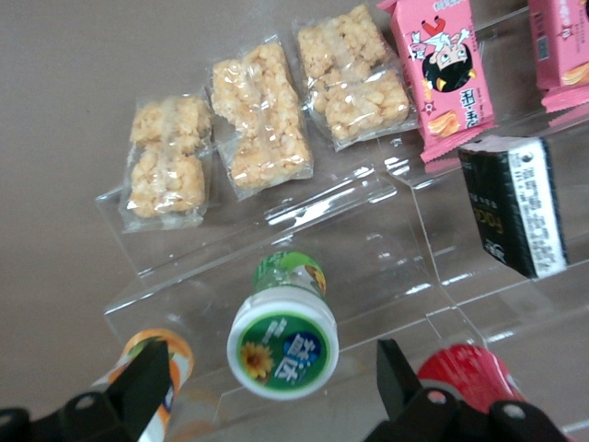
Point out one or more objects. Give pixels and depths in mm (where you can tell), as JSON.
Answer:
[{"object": "clear acrylic rack", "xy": [368, 249]}, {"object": "popcorn bags", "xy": [262, 124], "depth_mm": 271}]

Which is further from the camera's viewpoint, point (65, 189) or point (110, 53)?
point (65, 189)

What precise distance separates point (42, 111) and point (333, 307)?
0.323 metres

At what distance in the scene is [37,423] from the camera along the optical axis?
0.097m

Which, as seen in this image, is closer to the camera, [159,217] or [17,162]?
[159,217]

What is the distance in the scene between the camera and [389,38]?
0.943 ft

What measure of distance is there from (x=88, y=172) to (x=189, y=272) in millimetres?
131

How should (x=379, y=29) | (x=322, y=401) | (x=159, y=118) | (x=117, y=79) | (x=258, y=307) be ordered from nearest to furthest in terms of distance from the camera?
(x=258, y=307), (x=379, y=29), (x=159, y=118), (x=117, y=79), (x=322, y=401)

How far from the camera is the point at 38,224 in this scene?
0.338 meters

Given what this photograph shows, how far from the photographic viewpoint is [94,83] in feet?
1.018

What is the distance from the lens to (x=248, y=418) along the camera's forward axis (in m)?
0.352

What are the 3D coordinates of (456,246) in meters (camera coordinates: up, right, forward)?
(-0.023, 0.148, 0.331)

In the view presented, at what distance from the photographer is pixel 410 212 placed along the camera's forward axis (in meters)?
0.326

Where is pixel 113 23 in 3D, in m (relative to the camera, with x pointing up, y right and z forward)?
(0.169, -0.158, 0.300)

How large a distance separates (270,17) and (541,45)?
0.683 ft

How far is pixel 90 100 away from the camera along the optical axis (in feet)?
1.028

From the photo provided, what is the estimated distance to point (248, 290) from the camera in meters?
0.345

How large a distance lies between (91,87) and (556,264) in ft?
1.222
